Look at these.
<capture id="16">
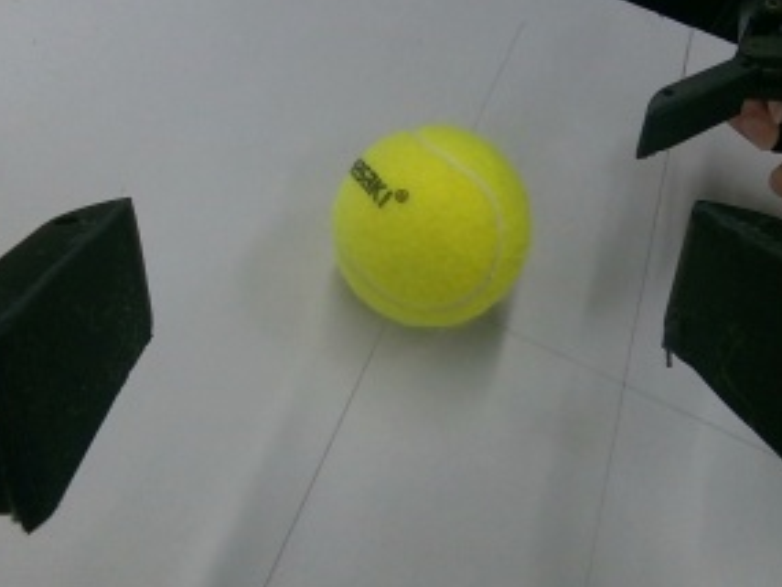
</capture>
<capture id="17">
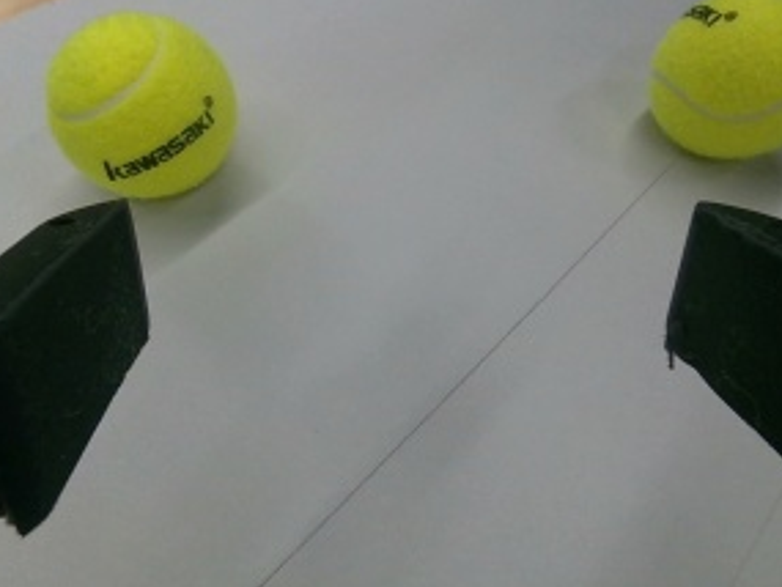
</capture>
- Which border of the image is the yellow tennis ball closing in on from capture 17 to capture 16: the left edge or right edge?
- Right edge
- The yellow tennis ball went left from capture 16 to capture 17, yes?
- Yes
